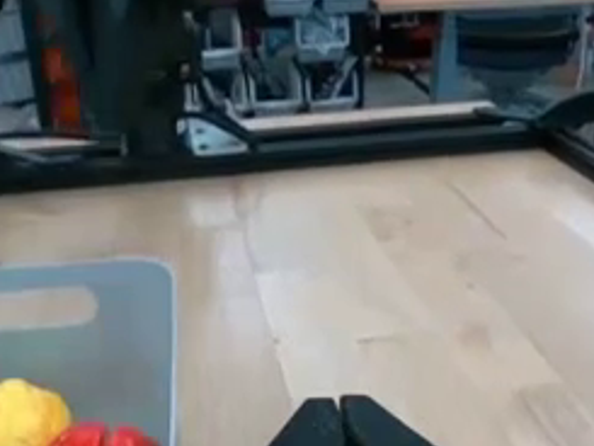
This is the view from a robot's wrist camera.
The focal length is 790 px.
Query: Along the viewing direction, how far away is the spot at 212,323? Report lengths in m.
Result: 0.465
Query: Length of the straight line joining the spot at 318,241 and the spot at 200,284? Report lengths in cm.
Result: 10.2
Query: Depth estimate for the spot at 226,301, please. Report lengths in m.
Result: 0.492
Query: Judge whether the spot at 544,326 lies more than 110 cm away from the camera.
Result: no
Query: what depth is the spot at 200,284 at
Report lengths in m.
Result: 0.516
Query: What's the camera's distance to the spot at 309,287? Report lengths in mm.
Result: 507
